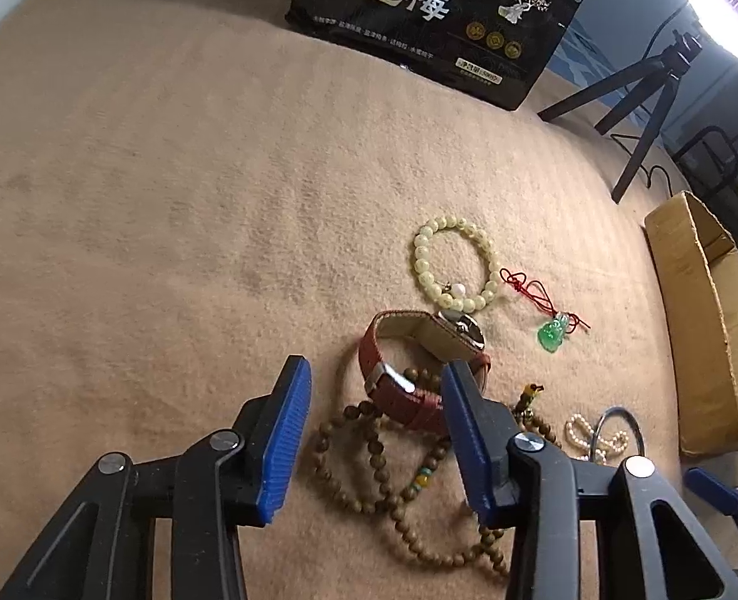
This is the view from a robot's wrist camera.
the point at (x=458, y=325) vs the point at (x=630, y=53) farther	The point at (x=630, y=53)
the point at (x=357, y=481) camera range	15.3 cm
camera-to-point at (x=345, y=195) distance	21.0 cm
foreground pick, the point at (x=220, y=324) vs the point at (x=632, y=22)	The point at (x=220, y=324)
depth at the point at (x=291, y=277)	18.0 cm
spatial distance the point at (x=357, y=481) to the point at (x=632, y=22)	199.3 cm
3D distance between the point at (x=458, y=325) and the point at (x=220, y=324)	10.8 cm
